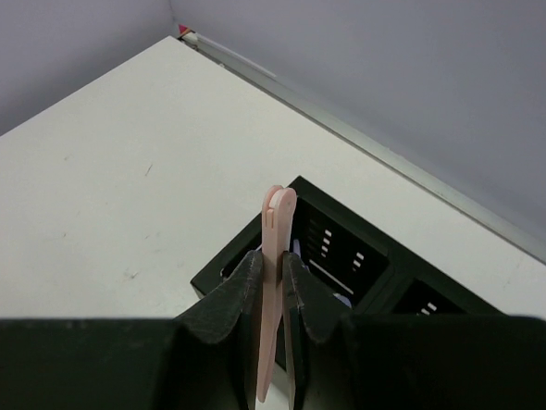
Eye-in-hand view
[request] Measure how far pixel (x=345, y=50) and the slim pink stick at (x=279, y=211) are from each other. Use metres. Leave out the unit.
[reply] 0.334
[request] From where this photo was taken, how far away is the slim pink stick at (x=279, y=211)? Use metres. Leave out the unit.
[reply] 0.143
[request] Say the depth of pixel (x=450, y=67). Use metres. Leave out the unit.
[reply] 0.340
